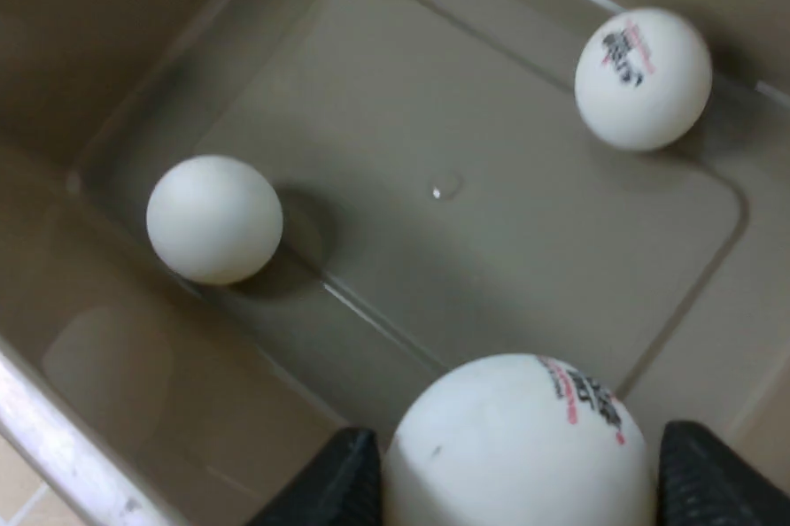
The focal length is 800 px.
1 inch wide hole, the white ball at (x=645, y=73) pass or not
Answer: No.
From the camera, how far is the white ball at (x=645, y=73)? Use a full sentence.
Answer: Relative to the camera, the white ball at (x=645, y=73) sits at a depth of 8.9 inches.
